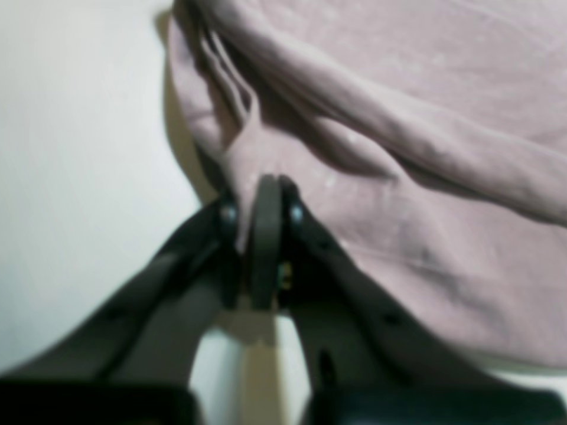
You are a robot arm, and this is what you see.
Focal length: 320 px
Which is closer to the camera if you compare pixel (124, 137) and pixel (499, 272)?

pixel (124, 137)

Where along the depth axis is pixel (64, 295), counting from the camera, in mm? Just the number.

103

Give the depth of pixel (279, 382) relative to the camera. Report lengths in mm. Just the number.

118

